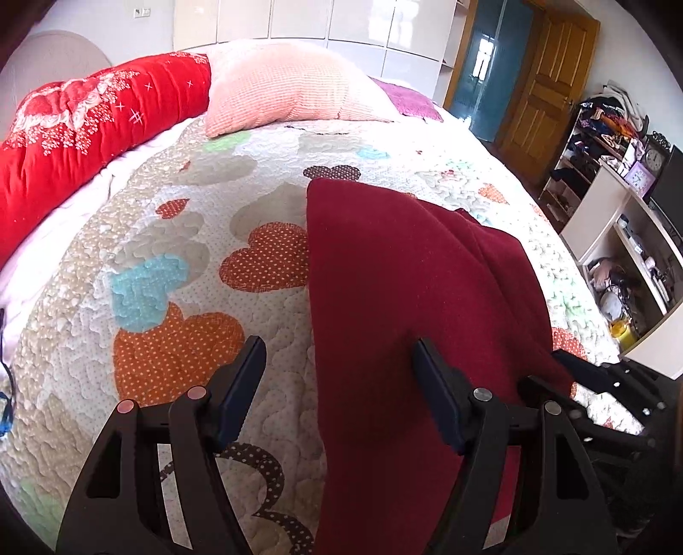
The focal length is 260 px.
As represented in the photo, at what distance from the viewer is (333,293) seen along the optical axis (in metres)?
0.156

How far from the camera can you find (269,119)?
0.408 metres

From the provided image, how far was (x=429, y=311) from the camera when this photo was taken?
152mm

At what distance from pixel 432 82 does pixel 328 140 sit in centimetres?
192.8

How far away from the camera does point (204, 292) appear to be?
0.642 ft

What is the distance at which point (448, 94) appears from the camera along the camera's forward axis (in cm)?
213.2

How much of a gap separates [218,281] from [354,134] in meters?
0.367

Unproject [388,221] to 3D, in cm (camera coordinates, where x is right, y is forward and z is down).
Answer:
(3.8, 19.1, -4.4)

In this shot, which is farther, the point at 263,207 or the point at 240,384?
the point at 263,207

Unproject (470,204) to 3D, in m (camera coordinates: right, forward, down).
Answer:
(0.188, 0.330, -0.109)

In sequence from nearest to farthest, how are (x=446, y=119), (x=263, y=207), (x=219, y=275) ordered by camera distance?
1. (x=219, y=275)
2. (x=263, y=207)
3. (x=446, y=119)

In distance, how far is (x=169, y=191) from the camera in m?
0.285

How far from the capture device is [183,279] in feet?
0.663

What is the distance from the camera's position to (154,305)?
0.593 feet

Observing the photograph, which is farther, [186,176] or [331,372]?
[186,176]

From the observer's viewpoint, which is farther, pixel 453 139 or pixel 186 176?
pixel 453 139

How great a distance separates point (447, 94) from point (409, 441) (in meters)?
3.099

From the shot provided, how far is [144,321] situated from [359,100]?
19.58 inches

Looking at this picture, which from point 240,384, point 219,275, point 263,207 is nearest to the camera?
point 240,384

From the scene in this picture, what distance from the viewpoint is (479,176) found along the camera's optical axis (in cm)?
39.4

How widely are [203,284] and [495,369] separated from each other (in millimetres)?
228

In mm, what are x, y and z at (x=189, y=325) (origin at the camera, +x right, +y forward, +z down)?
(-113, 175, 34)

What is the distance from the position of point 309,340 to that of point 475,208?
29.5cm
